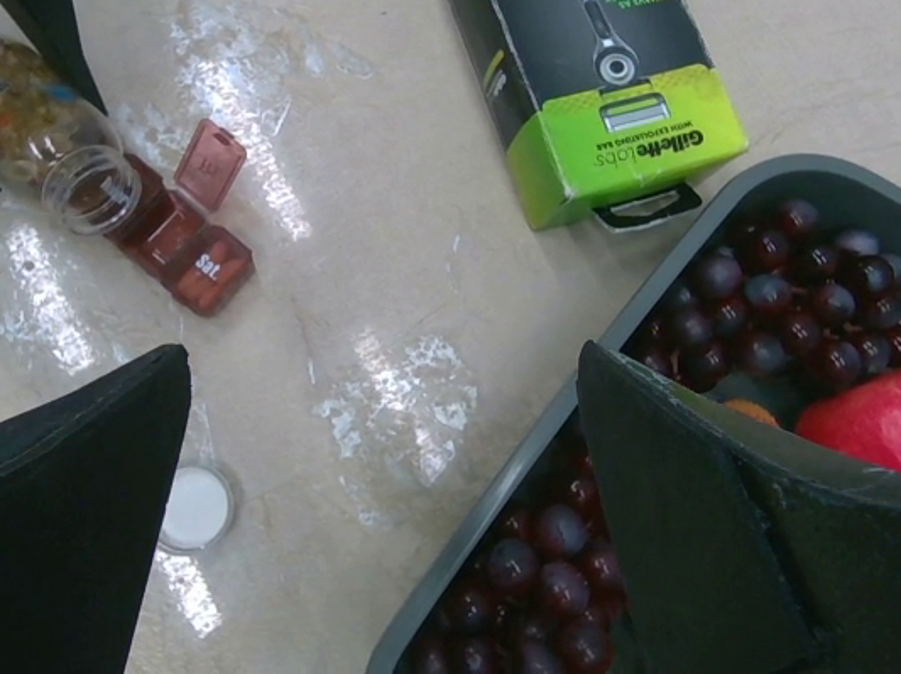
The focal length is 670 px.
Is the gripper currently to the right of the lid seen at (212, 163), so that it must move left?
Yep

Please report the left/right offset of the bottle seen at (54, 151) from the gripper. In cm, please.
Left 13.0 centimeters

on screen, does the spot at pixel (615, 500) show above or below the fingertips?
Below

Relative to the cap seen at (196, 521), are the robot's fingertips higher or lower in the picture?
Higher

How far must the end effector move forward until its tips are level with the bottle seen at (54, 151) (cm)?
12.3 centimeters

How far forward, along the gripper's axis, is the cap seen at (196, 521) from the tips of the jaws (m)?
0.027 meters

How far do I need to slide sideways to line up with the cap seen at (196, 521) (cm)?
Left 8.7 centimeters

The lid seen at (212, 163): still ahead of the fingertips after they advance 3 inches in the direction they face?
Yep

